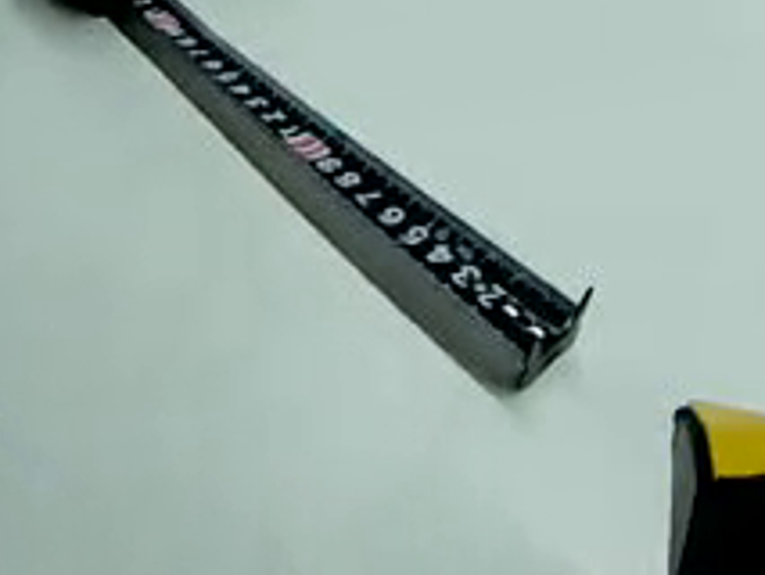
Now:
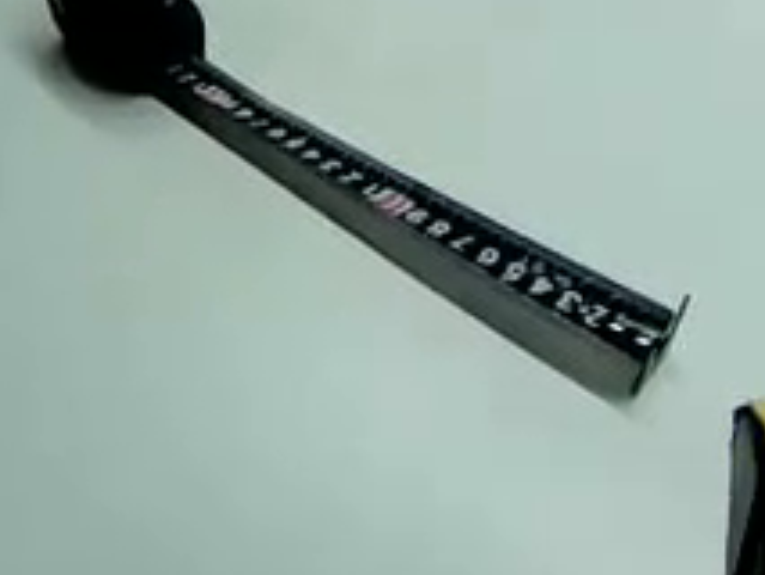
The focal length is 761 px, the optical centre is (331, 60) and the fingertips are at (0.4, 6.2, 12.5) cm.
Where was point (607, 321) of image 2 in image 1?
[503, 303]
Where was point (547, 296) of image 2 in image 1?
[444, 267]
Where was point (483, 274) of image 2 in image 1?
[381, 234]
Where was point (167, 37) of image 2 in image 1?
out of view
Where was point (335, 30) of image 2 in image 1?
out of view
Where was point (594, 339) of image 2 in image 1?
[483, 321]
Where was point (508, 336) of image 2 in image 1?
[399, 302]
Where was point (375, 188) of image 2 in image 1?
[294, 130]
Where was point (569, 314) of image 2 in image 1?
[463, 290]
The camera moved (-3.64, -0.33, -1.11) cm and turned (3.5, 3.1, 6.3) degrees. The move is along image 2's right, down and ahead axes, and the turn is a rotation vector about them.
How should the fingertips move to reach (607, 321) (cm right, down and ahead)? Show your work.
Match in image 1: (503, 303)
Lens distortion: too large to triangulate
Depth by eye ~ 19.3 cm
Right of the camera ~ 7.7 cm
Down from the camera ~ 7.3 cm
Offset = (right, down, depth) - fingertips = (7.7, 7.3, 19.3) - (0.4, 6.2, 12.5) = (7.3, 1.1, 6.8) cm
Between the fingers? no
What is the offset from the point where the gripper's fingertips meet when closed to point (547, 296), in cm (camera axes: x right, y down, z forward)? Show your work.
Match in image 1: (444, 267)
Lens distortion: too large to triangulate
Depth by eye ~ 20.5 cm
Right of the camera ~ 6.2 cm
Down from the camera ~ 6.8 cm
Offset = (right, down, depth) - fingertips = (6.2, 6.8, 20.5) - (0.4, 6.2, 12.5) = (5.8, 0.6, 8.0) cm
Between the fingers? no
